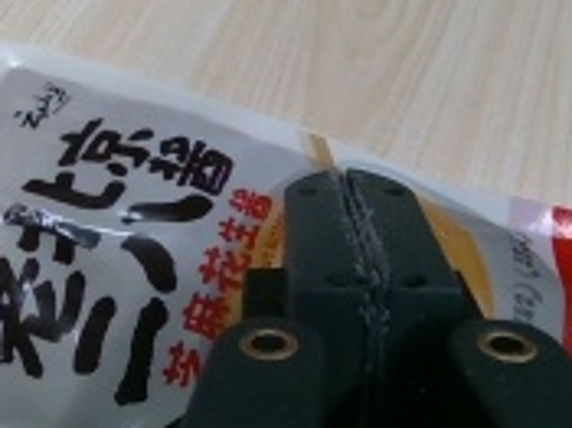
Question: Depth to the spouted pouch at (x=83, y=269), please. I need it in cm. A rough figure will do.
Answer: roughly 13 centimeters

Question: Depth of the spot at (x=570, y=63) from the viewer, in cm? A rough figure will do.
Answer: roughly 20 centimeters

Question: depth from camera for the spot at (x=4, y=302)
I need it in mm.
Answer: roughly 129 millimeters

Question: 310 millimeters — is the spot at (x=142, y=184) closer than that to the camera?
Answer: yep

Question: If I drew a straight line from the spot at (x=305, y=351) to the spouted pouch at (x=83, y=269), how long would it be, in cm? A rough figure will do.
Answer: roughly 7 centimeters

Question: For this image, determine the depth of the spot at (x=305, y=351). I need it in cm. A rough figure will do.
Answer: roughly 7 centimeters

